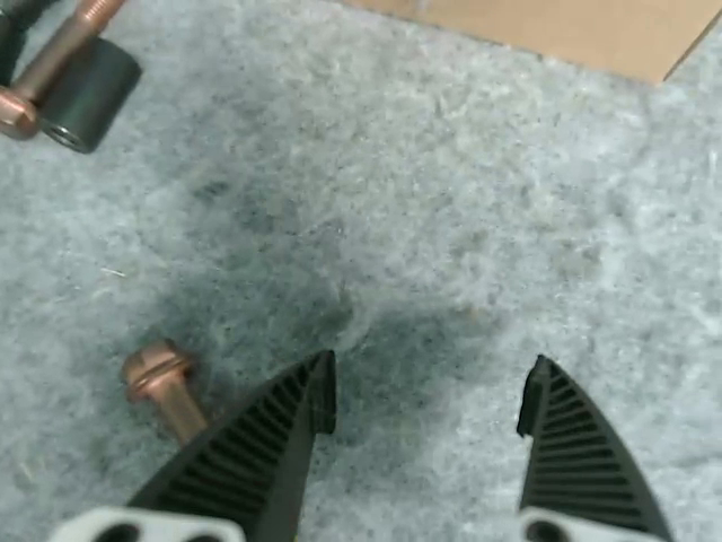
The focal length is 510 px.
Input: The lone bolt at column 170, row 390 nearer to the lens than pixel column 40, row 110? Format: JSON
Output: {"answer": true}
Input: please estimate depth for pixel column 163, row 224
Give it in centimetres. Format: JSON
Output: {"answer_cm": 16.1}
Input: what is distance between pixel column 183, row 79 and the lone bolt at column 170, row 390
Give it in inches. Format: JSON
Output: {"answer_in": 4.2}
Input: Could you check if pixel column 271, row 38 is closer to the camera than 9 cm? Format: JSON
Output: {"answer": false}
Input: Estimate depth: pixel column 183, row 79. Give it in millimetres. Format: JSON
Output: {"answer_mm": 177}
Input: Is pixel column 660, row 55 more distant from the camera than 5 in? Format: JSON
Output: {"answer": true}
